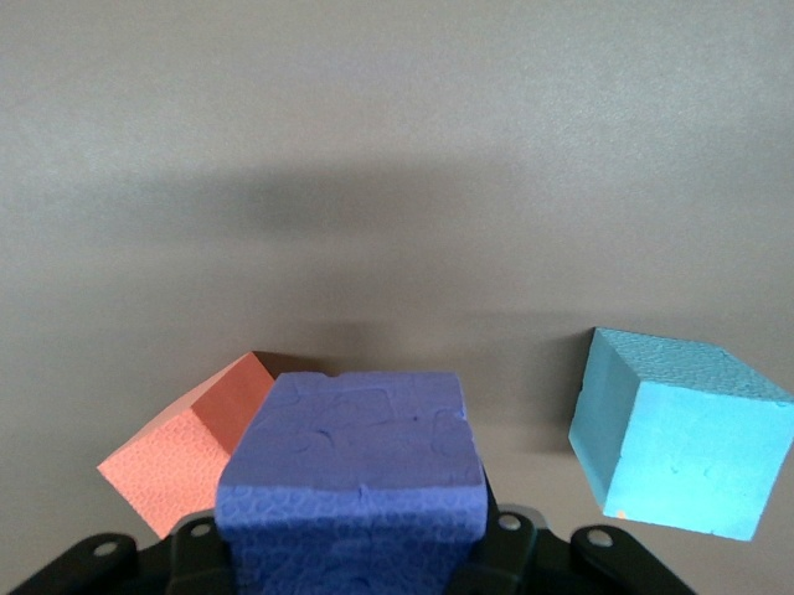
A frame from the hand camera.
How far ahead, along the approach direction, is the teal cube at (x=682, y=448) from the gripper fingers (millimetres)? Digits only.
12
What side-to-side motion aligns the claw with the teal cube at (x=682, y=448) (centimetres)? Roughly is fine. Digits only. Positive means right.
+12
